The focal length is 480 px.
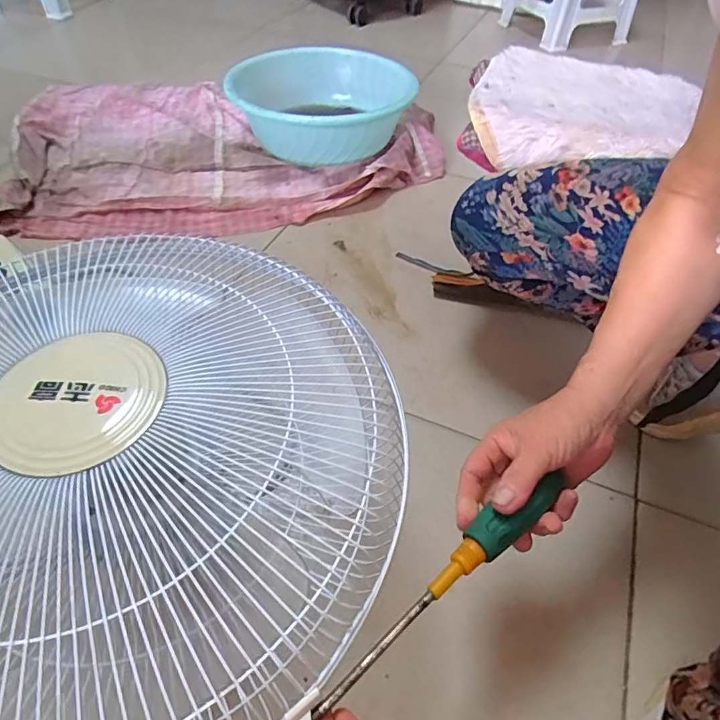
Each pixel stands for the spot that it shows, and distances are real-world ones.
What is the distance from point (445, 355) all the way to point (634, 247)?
0.331m

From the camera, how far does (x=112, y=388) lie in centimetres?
30.2

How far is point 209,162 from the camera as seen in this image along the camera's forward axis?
97.1 centimetres

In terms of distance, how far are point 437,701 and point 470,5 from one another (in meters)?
2.114

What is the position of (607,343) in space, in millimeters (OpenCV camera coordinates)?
(179, -12, 347)

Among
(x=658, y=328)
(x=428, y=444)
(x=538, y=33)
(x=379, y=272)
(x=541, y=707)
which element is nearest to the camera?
(x=658, y=328)

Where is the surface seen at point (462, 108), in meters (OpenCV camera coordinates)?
(0.338, -0.828, 1.583)

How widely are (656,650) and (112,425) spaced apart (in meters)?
0.499

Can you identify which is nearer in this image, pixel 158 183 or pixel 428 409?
pixel 428 409

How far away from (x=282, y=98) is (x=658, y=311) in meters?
1.009

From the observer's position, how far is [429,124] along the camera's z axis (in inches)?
41.19

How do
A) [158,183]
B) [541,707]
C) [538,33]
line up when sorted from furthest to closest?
[538,33]
[158,183]
[541,707]

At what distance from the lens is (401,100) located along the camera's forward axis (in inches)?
37.17

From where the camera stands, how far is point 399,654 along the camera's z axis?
434 millimetres

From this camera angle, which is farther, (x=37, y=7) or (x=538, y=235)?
(x=37, y=7)

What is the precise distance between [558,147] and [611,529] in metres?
0.423

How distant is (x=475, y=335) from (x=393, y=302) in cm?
13.2

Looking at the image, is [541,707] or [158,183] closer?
[541,707]

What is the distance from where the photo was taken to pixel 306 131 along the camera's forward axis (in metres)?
0.873

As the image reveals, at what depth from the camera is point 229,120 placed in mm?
1126

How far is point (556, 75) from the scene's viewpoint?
0.665 meters

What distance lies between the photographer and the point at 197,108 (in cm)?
114.5

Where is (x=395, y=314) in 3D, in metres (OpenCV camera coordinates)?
(0.053, -0.067, 0.716)
